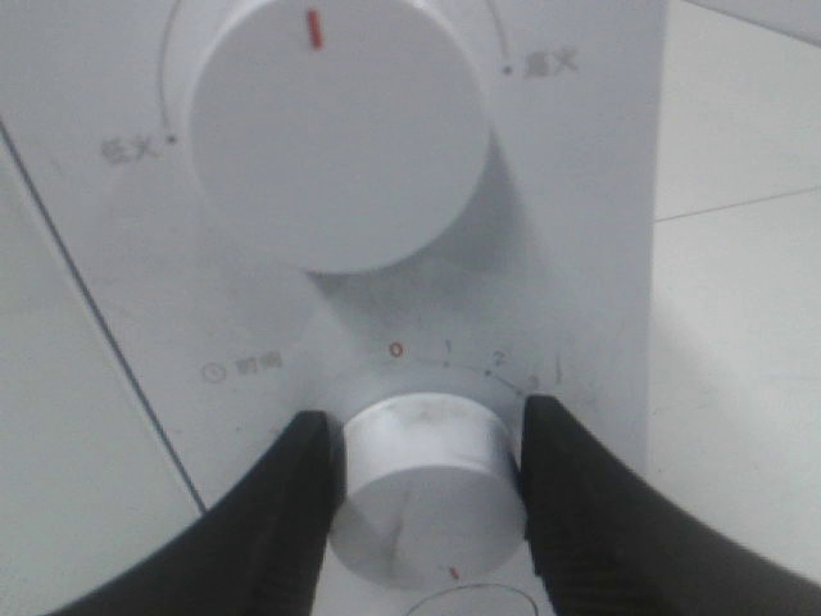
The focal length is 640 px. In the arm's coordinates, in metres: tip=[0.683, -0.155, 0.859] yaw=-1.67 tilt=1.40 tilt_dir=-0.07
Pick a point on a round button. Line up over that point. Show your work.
Round button: at (331, 116)
Spot straight below the gripper: (412, 450)
Gap right in the picture ≈ -0.003 m
Gap up in the picture ≈ -0.010 m, after correcting for the viewing angle (in raw pixels, the point is above the landing spot)
Picture right, in the arm's axes = (cos(yaw), sin(yaw)) = (cos(-1.67), sin(-1.67)) = (-0.099, -0.995)
Picture up, in the arm's axes = (-sin(yaw), cos(yaw)) = (0.995, -0.099)
Move = gap right × picture right + gap up × picture up = -0.003 × (-0.099, -0.995) + (-0.010) × (0.995, -0.099) = (-0.010, 0.004) m
Target = tip + move = (0.683, -0.155) + (-0.010, 0.004) = (0.673, -0.151) m
Length of the move = √((-0.010)² + 0.004²) = 0.011 m
Lined up already (within 0.02 m)? 0.011 < 0.02, so yes
